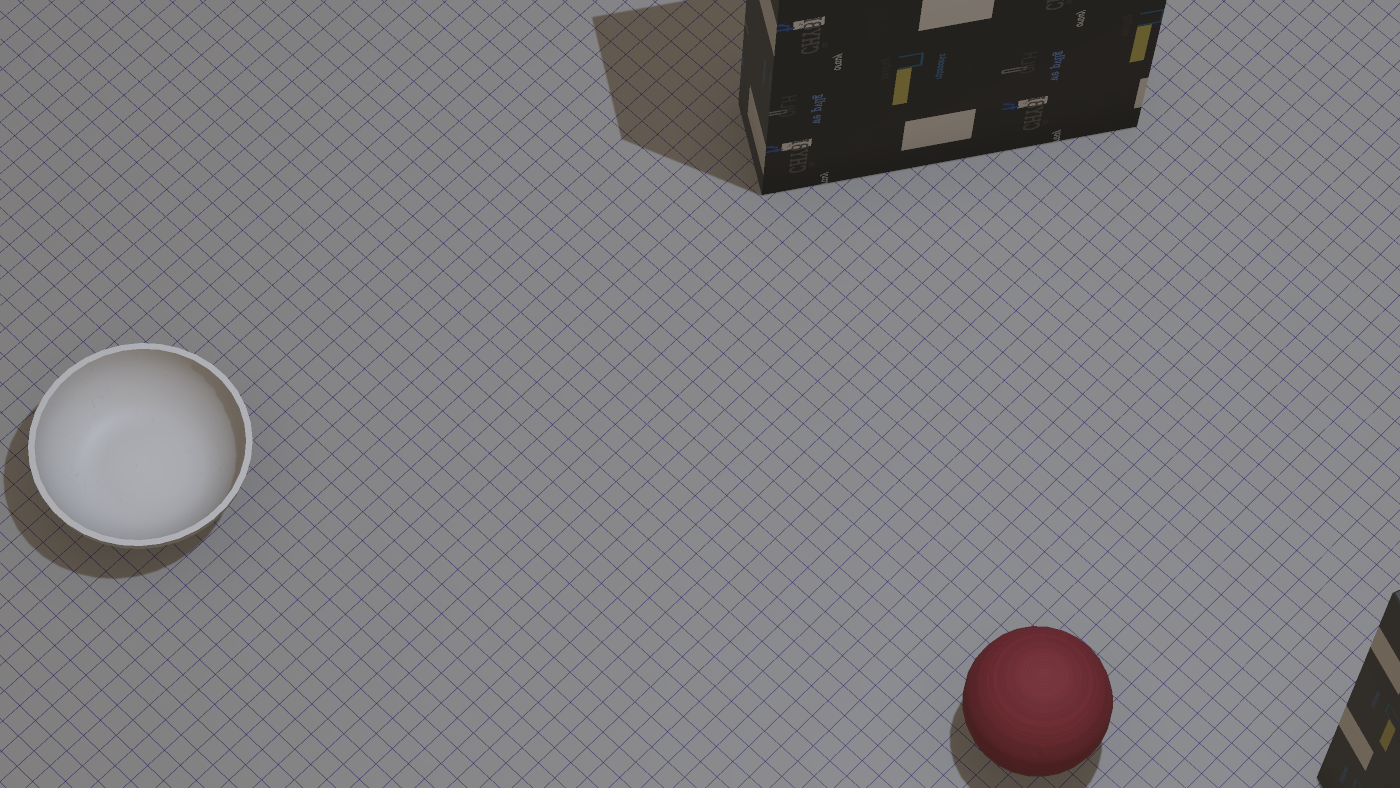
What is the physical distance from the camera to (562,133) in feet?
7.62

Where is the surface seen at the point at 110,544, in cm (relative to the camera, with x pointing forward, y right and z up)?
(219.3, -27.0, -6.9)

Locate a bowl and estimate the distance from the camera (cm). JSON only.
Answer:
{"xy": [140, 445], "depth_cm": 224.1}

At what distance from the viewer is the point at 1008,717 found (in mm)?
2137

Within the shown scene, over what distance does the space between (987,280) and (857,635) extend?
19.6 cm

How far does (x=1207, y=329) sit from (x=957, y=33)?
0.20 m

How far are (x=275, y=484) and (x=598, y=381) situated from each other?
16.0cm

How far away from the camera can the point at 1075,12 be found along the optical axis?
221.4 cm

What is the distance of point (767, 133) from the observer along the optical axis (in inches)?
88.77

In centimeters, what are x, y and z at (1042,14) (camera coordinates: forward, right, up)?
(220.9, 15.8, 17.5)

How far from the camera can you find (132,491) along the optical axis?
2.23m

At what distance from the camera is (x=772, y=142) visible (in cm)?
226.4

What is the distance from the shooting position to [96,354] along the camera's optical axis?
7.317 ft

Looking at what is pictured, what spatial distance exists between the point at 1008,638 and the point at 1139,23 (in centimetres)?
30.2

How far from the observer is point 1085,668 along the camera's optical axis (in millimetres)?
2144
